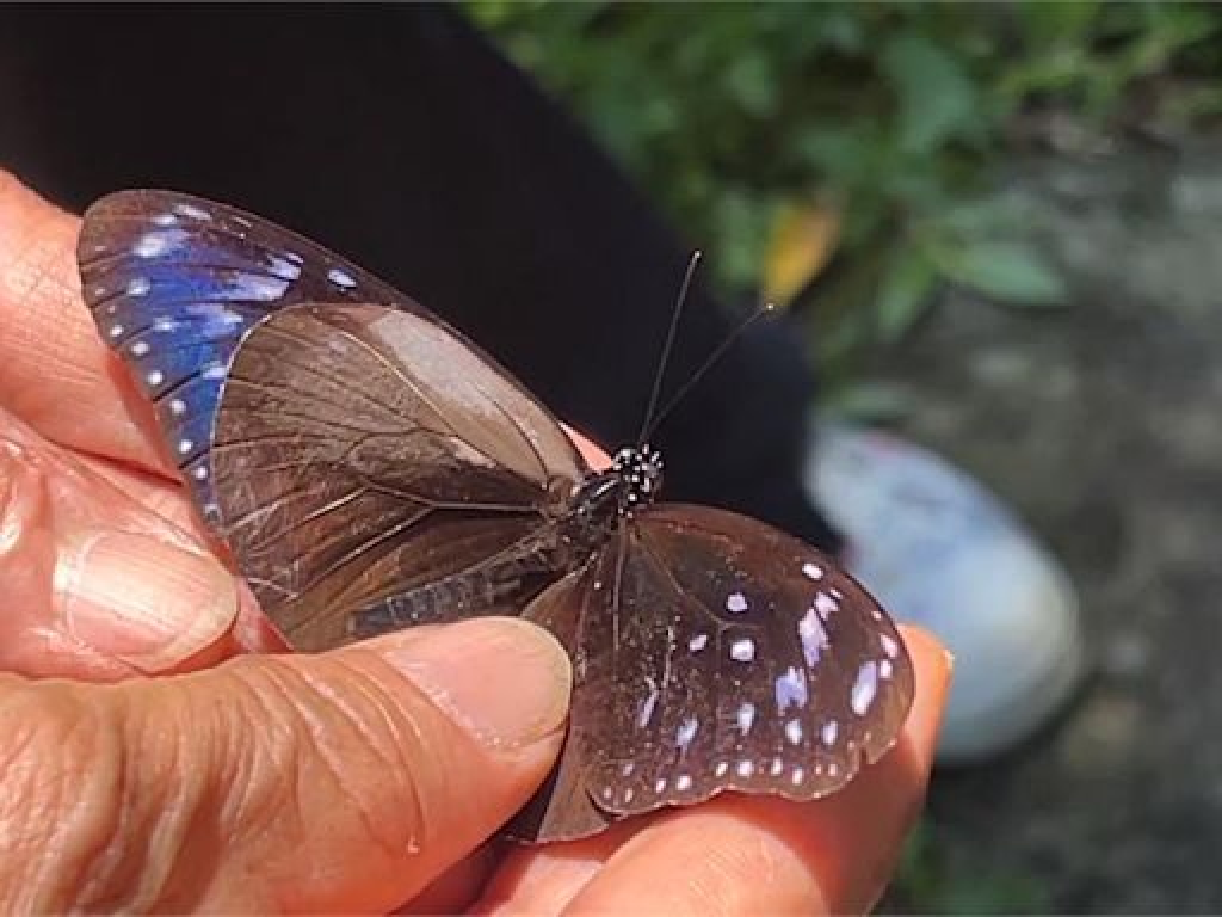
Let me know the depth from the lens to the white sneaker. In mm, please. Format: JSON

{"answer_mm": 1096}

